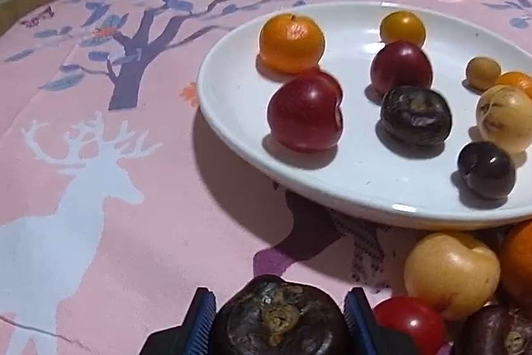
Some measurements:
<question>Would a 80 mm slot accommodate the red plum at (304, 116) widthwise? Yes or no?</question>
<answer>Yes</answer>
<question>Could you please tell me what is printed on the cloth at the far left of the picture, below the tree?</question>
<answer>A white deer with antlers</answer>
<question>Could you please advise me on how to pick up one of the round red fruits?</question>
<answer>Please grip it gently around its sides, using just enough force to keep it from rolling away without bruising it.</answer>
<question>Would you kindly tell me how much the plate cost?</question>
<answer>I'm sorry, but I can't tell the plate's price from a photo.</answer>
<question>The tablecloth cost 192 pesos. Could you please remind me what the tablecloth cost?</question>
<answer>The tablecloth cost 192 pesos.</answer>
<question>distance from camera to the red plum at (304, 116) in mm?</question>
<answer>182 mm</answer>
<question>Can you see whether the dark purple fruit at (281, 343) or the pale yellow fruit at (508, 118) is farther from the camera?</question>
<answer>The pale yellow fruit</answer>
